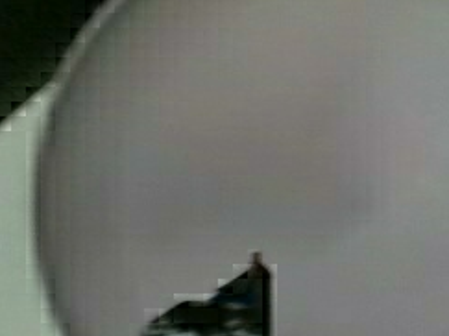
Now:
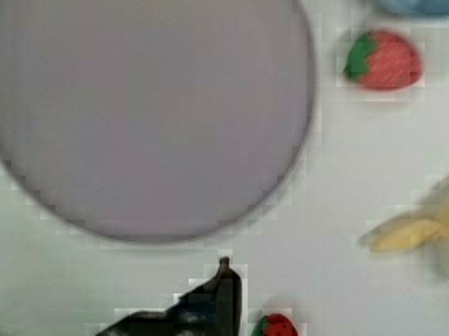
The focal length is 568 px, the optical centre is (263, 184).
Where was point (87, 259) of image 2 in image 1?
out of view
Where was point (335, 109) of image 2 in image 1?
out of view
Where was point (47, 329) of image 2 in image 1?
out of view
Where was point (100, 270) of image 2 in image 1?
out of view
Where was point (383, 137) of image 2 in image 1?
out of view
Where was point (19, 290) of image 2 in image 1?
out of view
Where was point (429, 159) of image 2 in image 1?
out of view
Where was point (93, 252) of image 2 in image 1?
out of view
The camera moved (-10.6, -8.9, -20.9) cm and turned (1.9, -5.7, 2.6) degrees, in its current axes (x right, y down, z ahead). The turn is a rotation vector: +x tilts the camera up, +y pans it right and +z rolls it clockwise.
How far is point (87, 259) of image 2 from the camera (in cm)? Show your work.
Match in image 1: out of view, so can't triangulate
Depth by eye ≈ 47.4 cm
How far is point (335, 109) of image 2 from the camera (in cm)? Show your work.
Match in image 1: out of view, so can't triangulate
Depth by eye ≈ 46.0 cm
